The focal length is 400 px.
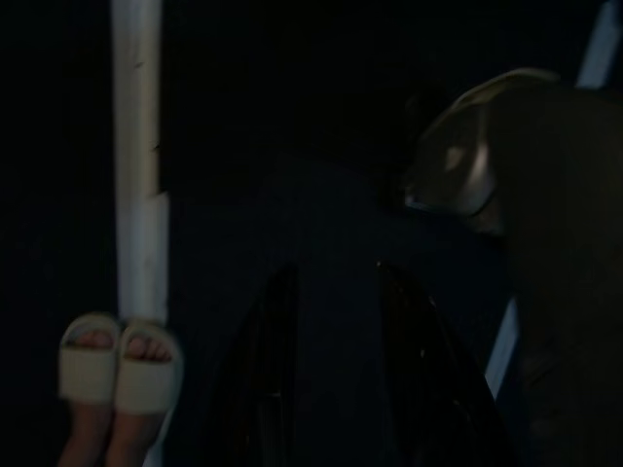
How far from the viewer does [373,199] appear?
0.612 metres

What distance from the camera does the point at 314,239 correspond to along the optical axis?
618mm

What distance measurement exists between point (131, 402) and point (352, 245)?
1.350 ft

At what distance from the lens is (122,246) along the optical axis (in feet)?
2.004

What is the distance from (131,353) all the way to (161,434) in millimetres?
153

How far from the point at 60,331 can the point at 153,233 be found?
0.237m

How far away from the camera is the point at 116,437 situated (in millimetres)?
599

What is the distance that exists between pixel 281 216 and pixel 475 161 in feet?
1.190

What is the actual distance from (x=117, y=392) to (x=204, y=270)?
22.4 cm

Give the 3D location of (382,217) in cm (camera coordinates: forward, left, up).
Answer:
(61.6, -10.4, 2.2)

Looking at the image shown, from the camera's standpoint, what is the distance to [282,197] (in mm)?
607

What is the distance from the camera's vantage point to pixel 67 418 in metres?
0.687

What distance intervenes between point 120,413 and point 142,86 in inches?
19.15

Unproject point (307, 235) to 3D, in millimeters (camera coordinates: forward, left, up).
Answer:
(617, 12, -7)

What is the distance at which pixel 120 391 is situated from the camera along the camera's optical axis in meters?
0.595

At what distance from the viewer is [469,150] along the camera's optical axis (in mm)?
298

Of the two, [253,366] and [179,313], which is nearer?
[253,366]

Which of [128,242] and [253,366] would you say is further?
[128,242]

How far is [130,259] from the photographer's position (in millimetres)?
615

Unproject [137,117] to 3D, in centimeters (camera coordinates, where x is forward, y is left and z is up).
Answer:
(56.4, 25.3, 16.3)

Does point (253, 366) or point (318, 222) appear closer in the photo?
point (253, 366)
